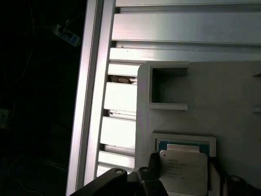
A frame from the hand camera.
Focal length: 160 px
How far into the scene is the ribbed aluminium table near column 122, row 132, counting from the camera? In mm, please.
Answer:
181
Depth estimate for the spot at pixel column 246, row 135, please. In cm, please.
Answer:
15
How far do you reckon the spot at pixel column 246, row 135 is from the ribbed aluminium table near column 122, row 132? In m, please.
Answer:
0.12
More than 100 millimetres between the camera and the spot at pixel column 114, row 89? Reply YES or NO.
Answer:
YES
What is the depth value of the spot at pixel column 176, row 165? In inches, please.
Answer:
6
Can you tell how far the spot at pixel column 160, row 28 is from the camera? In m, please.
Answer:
0.18
